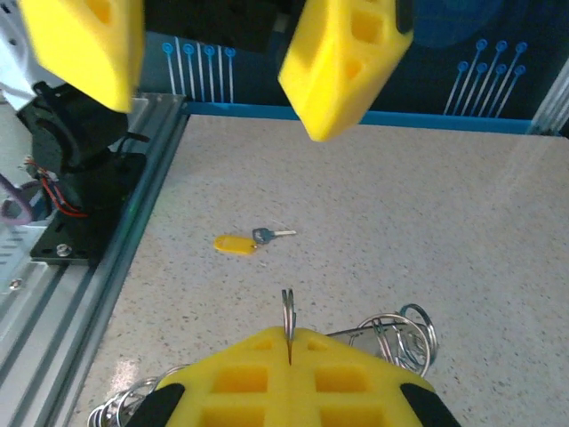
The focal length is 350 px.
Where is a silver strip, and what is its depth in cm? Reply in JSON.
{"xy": [54, 320], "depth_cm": 31.6}
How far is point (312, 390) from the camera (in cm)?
6.1
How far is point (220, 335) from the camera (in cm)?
31.7
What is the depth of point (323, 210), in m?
0.453
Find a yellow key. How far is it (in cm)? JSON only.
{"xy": [237, 245], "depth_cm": 39.5}
